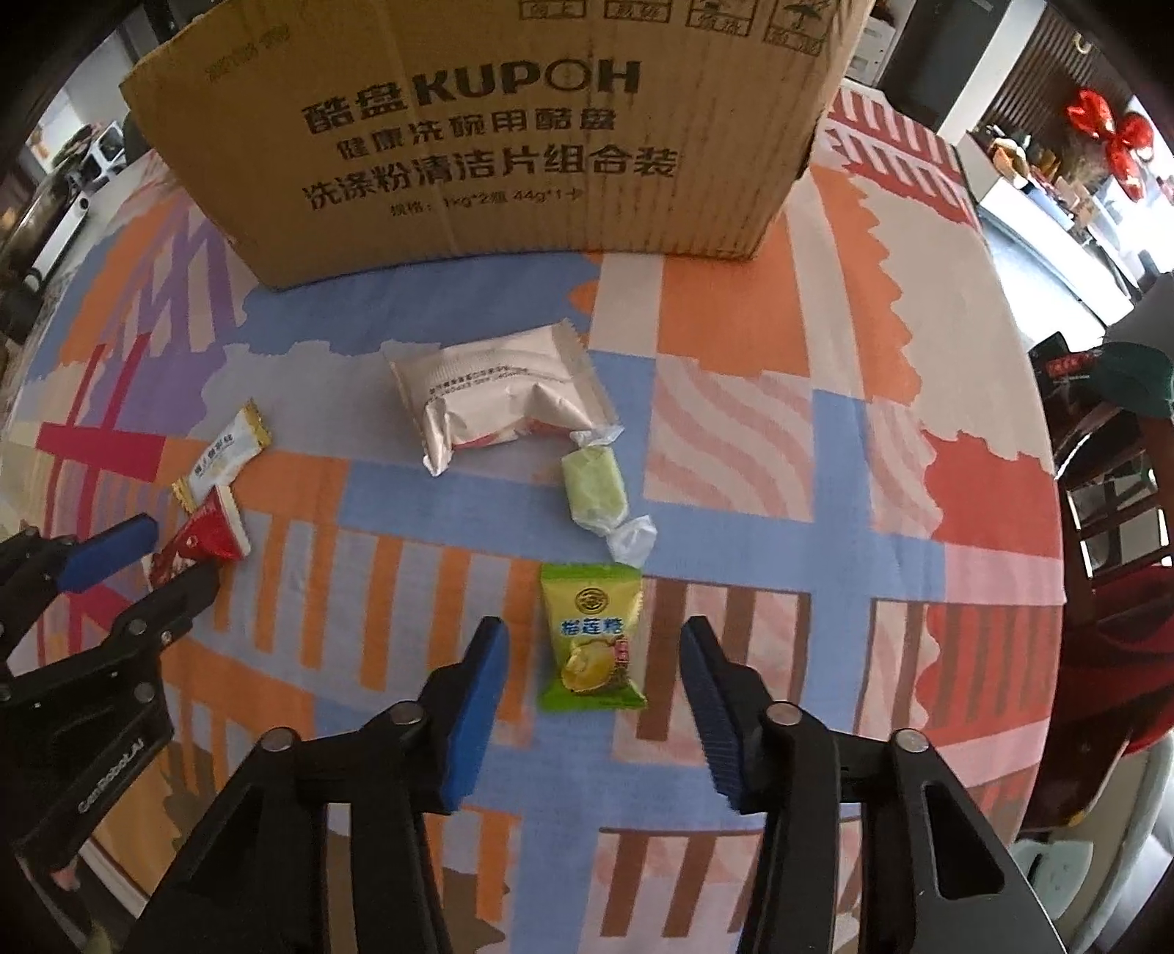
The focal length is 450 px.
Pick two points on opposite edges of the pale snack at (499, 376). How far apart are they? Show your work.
Physical size: about 3.3 cm
Opposite edges: (489, 339), (516, 437)
Size in pixels = sqrt((516 - 489)^2 + (437 - 339)^2) = 102 px
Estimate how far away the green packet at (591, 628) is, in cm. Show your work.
Physical size: about 4.4 cm
Opposite edges: (591, 565), (592, 710)
Size in pixels = sqrt((592 - 591)^2 + (710 - 565)^2) = 145 px
Depth = focal length * physical size / size in pixels = 450 * 4.4 / 145 = 13.7 cm
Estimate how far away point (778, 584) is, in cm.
14.1
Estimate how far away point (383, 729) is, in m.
0.069
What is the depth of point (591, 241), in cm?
16.0
